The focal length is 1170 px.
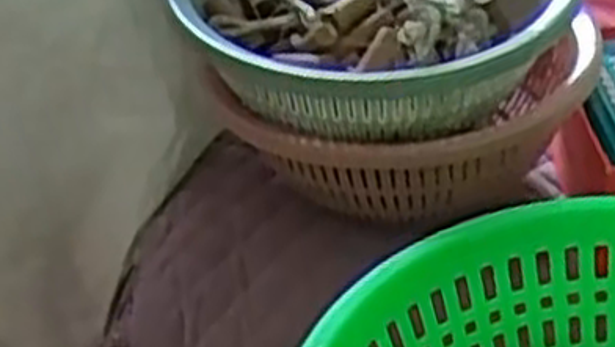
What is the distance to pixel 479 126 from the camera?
0.765 m

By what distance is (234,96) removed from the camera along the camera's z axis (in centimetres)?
75.9

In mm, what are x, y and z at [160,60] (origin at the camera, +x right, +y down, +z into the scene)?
(-102, -79, 830)

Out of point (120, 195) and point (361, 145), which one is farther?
point (120, 195)

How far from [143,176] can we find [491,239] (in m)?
0.349

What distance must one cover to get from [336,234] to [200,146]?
146 millimetres

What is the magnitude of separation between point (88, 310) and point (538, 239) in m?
0.452

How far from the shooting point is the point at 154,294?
82.4 cm

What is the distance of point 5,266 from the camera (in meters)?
0.946

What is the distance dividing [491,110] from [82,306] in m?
0.391

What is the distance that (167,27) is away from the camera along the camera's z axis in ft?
2.677

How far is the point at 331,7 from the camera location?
2.600ft

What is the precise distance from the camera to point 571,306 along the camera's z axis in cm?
66.1

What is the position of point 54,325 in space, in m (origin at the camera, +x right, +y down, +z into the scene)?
(-0.204, 0.123, 0.968)

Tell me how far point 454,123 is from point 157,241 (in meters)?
0.251

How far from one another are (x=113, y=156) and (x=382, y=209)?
0.722 ft

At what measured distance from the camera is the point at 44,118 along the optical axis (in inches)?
34.29

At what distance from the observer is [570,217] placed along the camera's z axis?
0.638 metres

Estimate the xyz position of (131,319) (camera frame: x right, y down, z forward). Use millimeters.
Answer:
(-119, 99, 810)
